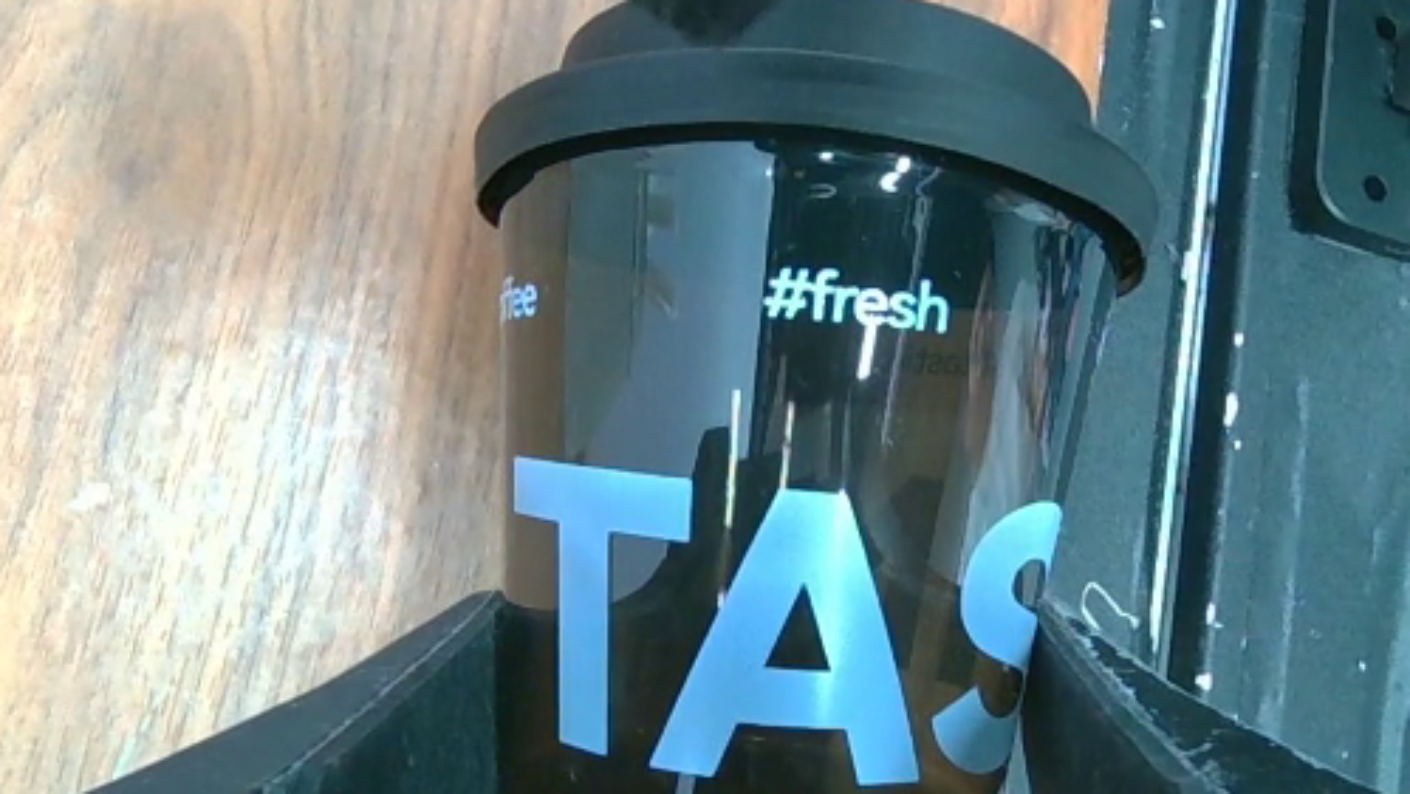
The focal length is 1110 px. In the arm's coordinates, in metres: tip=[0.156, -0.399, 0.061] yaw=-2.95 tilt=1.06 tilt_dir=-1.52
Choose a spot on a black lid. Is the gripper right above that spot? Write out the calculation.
Black lid: pixel (846, 63)
Spot straight below the gripper: (768, 623)
Offset right in the picture: about -0.004 m
Offset up in the picture: about 0.051 m
Picture right, in the arm's axes = (cos(yaw), sin(yaw)) = (cos(-2.95), sin(-2.95)) = (-0.982, -0.190)
Picture up, in the arm's axes = (-sin(yaw), cos(yaw)) = (0.190, -0.982)
Move = offset right * picture right + offset up * picture up = -0.004 * (-0.982, -0.190) + 0.051 * (0.190, -0.982) = (0.014, -0.049) m
Target = tip + move = (0.156, -0.399) + (0.014, -0.049) = (0.170, -0.448) m
Distance to move = sqrt(0.014^2 + (-0.049)^2) = 0.051 m
Lined up (within 0.02 m)? 0.051 >= 0.02, so no
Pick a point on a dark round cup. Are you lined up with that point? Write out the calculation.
Dark round cup: pixel (820, 255)
Spot straight below the gripper: (768, 623)
Offset right in the picture: about -0.005 m, after correcting for the viewing angle (in raw pixels, the point is right of the landing spot)
Offset up in the picture: about 0.034 m
Picture right, in the arm's axes = (cos(yaw), sin(yaw)) = (cos(-2.95), sin(-2.95)) = (-0.982, -0.190)
Picture up, in the arm's axes = (-sin(yaw), cos(yaw)) = (0.190, -0.982)
Move = offset right * picture right + offset up * picture up = -0.005 * (-0.982, -0.190) + 0.034 * (0.190, -0.982) = (0.011, -0.032) m
Target = tip + move = (0.156, -0.399) + (0.011, -0.032) = (0.167, -0.431) m
Distance to move = sqrt(0.011^2 + (-0.032)^2) = 0.034 m
Lined up (within 0.02 m)? 0.034 >= 0.02, so no
